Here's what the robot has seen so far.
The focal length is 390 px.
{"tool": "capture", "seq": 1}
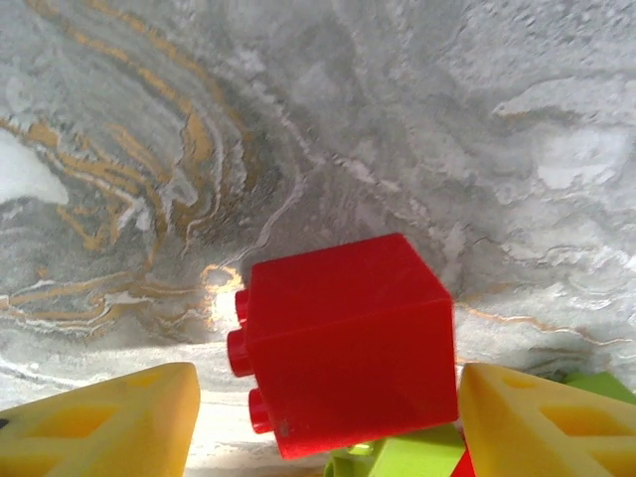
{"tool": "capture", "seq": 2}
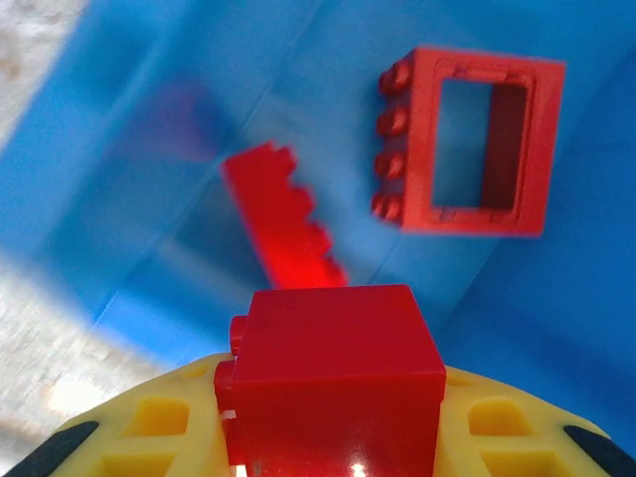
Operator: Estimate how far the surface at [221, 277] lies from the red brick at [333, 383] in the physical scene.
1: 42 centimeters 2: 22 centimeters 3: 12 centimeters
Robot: 3
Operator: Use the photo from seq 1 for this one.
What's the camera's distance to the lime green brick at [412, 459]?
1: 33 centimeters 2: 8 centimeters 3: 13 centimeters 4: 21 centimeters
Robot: 2
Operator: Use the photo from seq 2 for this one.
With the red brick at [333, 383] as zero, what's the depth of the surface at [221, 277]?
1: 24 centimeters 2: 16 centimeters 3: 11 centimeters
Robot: 3
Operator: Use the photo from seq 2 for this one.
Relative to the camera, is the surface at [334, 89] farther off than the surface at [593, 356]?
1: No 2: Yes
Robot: 2
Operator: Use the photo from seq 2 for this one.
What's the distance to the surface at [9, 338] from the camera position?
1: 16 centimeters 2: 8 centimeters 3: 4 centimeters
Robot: 1
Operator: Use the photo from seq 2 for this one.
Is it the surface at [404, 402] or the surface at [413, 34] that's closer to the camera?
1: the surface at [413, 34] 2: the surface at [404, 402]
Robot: 2
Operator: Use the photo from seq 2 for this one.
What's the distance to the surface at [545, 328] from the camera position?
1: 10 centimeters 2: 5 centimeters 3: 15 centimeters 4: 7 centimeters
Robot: 3
